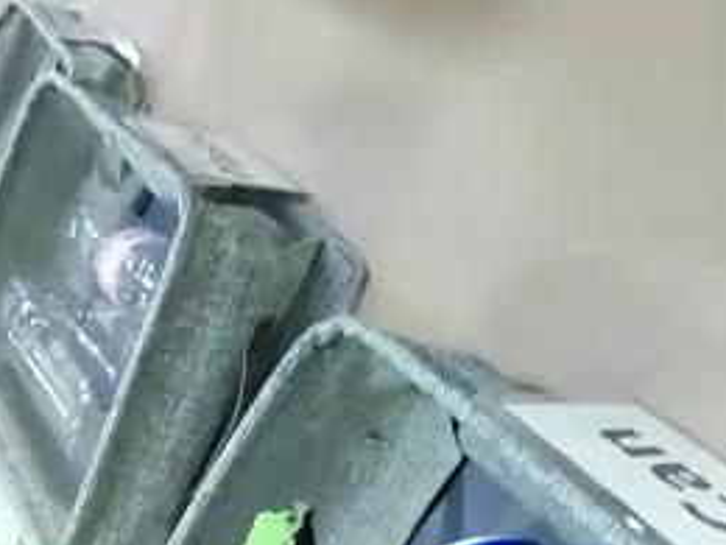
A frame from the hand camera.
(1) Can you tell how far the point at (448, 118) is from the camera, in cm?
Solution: 54.4 centimeters.
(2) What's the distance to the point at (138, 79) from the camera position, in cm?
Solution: 84.5 centimeters.
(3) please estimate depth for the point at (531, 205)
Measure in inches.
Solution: 18.7 inches.
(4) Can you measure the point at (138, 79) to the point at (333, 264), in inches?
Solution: 15.3 inches.
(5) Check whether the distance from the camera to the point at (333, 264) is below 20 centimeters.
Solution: No.
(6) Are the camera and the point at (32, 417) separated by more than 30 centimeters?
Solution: Yes.
